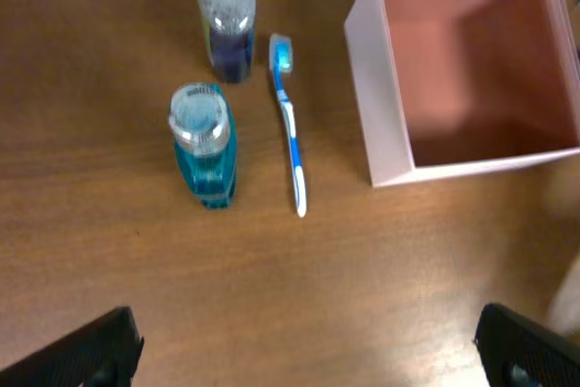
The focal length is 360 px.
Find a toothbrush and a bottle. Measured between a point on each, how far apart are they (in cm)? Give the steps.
Toothbrush: pixel (280, 43), depth ≈ 37.0 cm
Bottle: pixel (234, 39), depth ≈ 28.8 cm
Gap across the image ≈ 4.4 cm
Depth gap = 37.0 − 28.8 = 8.2 cm
Straight-line distance = √(gap across the image² + depth gap²) = √(4.4² + 8.2²) = 9.3 cm
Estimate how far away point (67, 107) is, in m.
0.339
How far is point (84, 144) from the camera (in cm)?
33.8
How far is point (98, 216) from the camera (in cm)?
33.3
